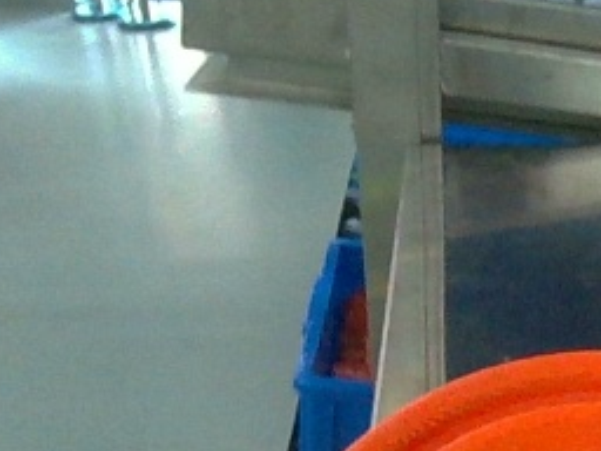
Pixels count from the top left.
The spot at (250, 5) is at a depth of 29.3 in.
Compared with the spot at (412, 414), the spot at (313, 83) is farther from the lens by 27.5 in.
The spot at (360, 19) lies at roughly 27.3 in from the camera.
